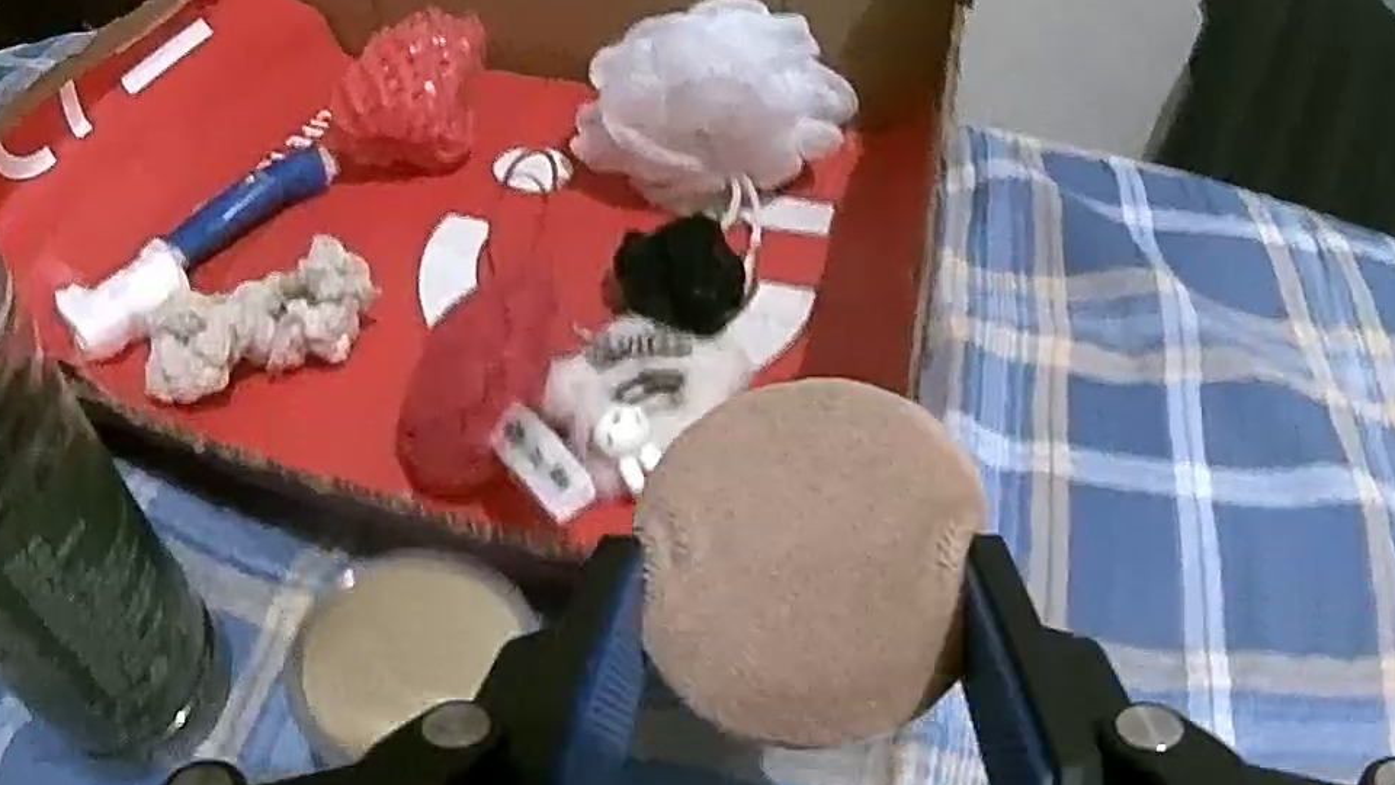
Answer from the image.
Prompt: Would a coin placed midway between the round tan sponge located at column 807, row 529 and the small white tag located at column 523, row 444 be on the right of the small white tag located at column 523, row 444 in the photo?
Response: yes

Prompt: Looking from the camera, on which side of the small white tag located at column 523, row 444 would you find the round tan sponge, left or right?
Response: right

